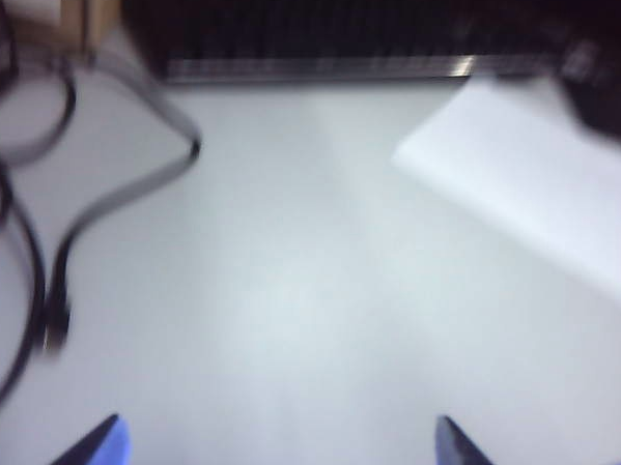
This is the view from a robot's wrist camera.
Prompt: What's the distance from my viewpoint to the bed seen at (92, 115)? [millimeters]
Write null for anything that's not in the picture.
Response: null

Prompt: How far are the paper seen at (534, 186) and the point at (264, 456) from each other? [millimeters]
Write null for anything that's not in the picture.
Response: Best guess: 302 millimetres.

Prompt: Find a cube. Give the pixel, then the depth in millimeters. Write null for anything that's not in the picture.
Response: null

